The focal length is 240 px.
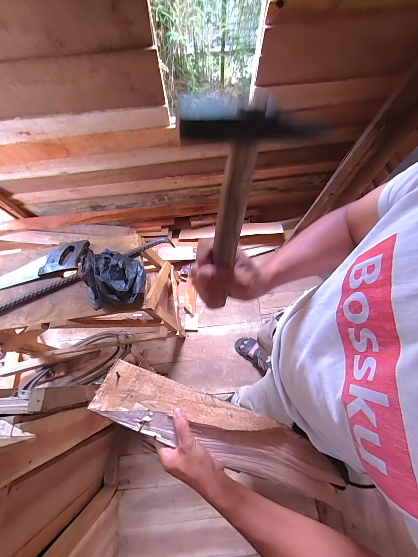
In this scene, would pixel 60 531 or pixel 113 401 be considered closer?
pixel 113 401

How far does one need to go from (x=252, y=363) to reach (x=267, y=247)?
2.258 feet

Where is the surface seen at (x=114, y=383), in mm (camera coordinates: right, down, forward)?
(-176, 192, 450)

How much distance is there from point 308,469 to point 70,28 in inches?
50.90

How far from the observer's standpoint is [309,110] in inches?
39.75

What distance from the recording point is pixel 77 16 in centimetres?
67.2

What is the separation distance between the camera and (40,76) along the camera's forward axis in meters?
0.799

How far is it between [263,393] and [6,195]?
1635 mm

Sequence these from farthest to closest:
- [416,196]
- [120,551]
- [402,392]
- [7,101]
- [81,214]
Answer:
[81,214]
[120,551]
[7,101]
[416,196]
[402,392]

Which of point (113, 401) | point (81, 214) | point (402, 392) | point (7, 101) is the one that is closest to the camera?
point (402, 392)

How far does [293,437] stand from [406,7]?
111.1 centimetres

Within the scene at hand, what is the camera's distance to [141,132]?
3.381ft

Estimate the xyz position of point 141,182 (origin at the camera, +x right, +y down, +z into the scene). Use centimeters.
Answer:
(-38.1, -54.4, 131.7)

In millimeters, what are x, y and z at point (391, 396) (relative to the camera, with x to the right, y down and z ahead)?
(154, 99, 212)

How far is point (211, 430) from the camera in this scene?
0.437m

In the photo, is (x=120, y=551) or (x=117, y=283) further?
(x=120, y=551)

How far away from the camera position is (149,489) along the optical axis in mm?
1177

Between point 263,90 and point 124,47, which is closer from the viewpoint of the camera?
point 124,47

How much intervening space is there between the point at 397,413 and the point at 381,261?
13.5cm

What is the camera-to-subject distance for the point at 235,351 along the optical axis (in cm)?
135.9

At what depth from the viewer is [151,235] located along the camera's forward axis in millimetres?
1512

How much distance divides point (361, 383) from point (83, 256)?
0.772 m

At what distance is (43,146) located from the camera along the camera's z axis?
104.3 cm
